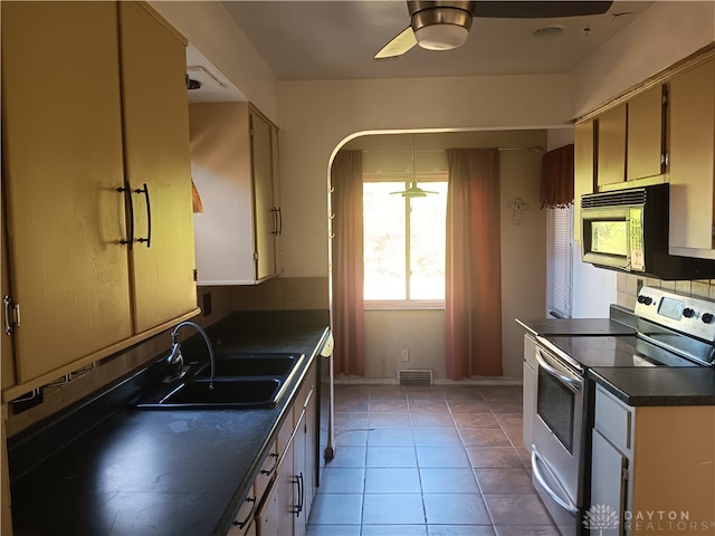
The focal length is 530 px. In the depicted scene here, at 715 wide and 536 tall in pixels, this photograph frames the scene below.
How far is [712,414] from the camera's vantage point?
1.92 m

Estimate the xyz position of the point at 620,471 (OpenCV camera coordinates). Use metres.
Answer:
(1.00, 0.78, 2.03)

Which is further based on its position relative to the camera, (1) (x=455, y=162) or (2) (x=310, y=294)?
(1) (x=455, y=162)

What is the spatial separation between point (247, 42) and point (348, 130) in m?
0.94

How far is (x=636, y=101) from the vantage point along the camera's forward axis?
2492 millimetres

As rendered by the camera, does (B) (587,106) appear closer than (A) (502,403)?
Yes

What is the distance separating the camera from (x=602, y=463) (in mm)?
2191

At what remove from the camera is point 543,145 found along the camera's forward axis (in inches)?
192

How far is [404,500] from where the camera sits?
301cm

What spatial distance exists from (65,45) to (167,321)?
2.58 feet

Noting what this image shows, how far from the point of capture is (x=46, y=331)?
40.1 inches

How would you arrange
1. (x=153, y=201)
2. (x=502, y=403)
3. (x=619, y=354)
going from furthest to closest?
(x=502, y=403) → (x=619, y=354) → (x=153, y=201)

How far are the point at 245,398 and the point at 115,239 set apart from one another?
1.22m

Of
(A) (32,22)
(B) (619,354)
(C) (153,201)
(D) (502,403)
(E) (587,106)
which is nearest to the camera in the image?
(A) (32,22)

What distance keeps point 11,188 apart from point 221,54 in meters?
1.46

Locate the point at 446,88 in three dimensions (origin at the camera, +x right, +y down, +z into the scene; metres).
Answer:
(0.55, -1.12, 3.31)

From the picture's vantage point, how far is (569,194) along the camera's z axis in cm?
421

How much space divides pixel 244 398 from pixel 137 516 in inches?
44.5

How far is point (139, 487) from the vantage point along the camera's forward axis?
1310 millimetres

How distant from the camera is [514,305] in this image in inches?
199

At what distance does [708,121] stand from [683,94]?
0.23 meters

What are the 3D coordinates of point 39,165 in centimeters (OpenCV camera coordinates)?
(-60, -19, 100)

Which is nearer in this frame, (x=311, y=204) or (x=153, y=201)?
(x=153, y=201)
